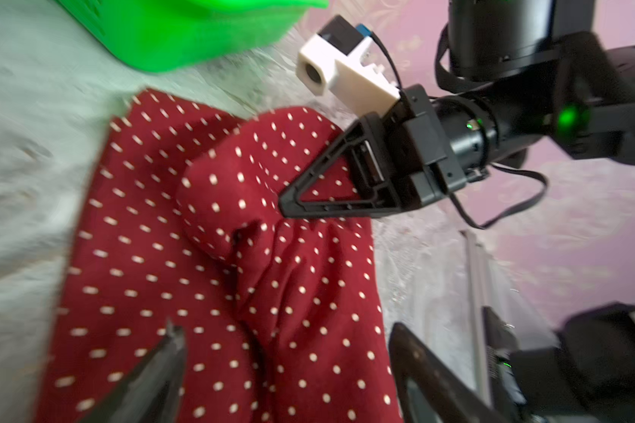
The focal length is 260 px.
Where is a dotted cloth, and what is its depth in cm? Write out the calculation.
Position in the image: (189, 249)
Edge pixels: (71, 256), (372, 255)
Apparent size = sqrt((372 - 71)^2 + (256 - 255)^2) = 301 px
Real size ≈ 17.5 cm
Distance from the camera = focal length * real size / apparent size = 260 * 17.5 / 301 = 15.1 cm
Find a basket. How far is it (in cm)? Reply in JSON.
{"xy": [166, 20], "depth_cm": 18.0}
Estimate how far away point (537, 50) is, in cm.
15.7
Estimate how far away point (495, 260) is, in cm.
57.9
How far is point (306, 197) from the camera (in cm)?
17.8
